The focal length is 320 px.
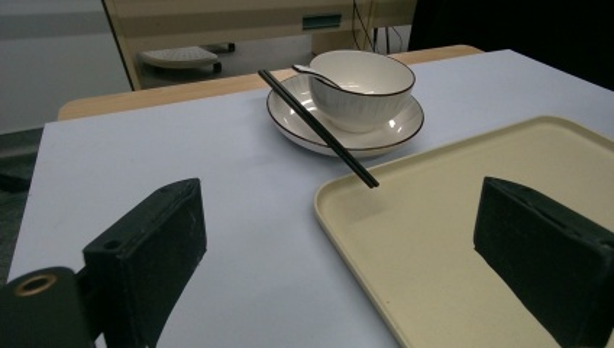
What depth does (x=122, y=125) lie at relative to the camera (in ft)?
1.19

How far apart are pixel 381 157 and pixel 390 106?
0.186 feet

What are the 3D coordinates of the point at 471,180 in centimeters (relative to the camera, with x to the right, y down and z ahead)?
(16.7, 0.6, 32.0)

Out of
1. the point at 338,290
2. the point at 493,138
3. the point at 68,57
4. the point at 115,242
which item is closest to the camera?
the point at 115,242

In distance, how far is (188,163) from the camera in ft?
1.05

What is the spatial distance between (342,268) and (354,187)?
0.288 ft

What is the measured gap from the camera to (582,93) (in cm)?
50.0

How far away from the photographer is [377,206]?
0.28 meters

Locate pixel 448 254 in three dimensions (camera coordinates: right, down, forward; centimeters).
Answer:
(11.2, 6.4, 24.9)

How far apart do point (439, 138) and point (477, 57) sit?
33.2 centimetres

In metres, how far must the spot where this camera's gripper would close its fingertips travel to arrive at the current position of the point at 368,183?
0.16

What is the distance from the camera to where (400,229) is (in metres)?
0.27

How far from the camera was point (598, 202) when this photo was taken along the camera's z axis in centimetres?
30.6

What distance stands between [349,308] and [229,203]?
0.14 metres

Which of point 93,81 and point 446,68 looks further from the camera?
point 93,81

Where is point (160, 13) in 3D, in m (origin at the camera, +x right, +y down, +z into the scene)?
(-0.554, -0.603, 1.173)

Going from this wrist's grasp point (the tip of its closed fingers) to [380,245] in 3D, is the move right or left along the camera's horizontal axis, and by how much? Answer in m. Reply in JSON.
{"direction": "right", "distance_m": 0.049}

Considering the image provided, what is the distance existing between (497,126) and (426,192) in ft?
0.61

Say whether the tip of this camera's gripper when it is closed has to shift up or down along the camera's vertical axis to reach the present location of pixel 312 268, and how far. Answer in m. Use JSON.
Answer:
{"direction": "down", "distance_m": 0.063}

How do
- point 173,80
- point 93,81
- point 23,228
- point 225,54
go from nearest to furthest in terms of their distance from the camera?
1. point 23,228
2. point 93,81
3. point 173,80
4. point 225,54

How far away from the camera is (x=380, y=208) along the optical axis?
283mm

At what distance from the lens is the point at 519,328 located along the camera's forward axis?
0.681ft

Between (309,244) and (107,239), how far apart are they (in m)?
0.20

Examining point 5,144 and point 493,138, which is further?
point 5,144

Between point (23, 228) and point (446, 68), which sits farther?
point (446, 68)

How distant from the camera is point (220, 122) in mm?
376

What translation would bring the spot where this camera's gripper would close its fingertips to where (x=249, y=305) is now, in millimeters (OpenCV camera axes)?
(-48, 81, 97)
